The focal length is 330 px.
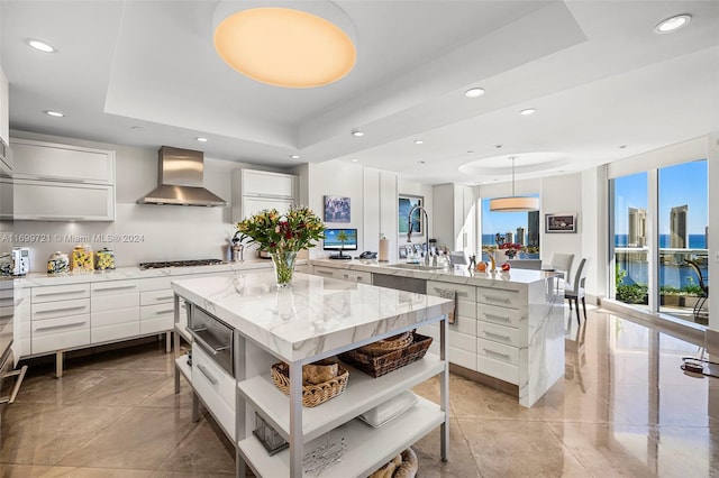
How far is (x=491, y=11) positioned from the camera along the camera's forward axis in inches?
77.9

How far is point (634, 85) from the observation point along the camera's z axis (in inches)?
110

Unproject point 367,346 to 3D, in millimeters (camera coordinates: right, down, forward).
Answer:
(43, 547, 1666)

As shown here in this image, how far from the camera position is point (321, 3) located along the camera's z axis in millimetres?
1464

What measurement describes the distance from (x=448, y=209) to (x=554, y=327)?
5.21 meters

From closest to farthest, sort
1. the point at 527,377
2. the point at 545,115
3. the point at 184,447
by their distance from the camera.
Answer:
the point at 184,447
the point at 527,377
the point at 545,115

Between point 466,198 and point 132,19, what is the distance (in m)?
7.24

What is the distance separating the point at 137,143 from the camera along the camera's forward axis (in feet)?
12.6

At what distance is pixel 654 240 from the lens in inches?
199

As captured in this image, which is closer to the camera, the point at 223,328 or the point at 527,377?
the point at 223,328

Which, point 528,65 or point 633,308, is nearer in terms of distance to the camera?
point 528,65

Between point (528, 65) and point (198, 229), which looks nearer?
point (528, 65)

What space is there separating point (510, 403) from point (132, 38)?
12.6 ft

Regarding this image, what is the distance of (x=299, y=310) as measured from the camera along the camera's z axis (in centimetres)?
161

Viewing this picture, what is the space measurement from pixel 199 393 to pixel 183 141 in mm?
2963

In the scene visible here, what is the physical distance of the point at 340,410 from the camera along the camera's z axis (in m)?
1.35

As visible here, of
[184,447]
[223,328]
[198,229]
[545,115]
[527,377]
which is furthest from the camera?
[198,229]

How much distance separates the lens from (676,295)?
478cm

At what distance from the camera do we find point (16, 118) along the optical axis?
3.06 metres

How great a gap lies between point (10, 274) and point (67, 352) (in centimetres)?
190

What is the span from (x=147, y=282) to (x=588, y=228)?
23.6ft

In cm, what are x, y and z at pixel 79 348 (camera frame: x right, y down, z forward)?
(-276, 108, 322)

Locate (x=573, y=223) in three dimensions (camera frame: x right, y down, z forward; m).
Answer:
(4.21, -0.30, 6.42)
